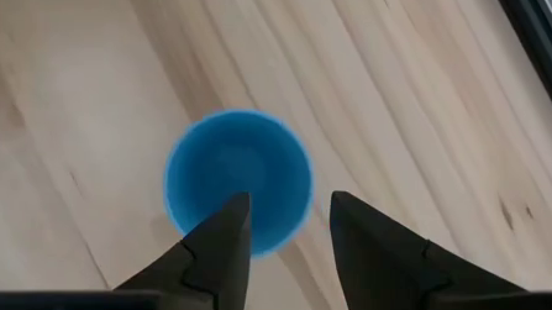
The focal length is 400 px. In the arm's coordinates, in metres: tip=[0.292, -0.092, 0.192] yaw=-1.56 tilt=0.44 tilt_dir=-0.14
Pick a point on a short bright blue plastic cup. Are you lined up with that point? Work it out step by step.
Short bright blue plastic cup: at (238, 153)
Going straight down, the gripper lands at: (253, 181)
Gap right in the image ≈ -0.012 m
Gap up in the image ≈ 0.021 m
Image right, in the arm's axes = (cos(yaw), sin(yaw)) = (cos(-1.56), sin(-1.56)) = (0.011, -1.000)
Image up, in the arm's axes = (-sin(yaw), cos(yaw)) = (1.000, 0.011)
Move = gap right × image right + gap up × image up = -0.012 × (0.011, -1.000) + 0.021 × (1.000, 0.011) = (0.021, 0.012) m
Target = tip + move = (0.292, -0.092) + (0.021, 0.012) = (0.313, -0.080) m
Length of the move = √(0.021² + 0.012²) = 0.024 m
Lined up (within 0.02 m)? 0.024 ≥ 0.02, so no
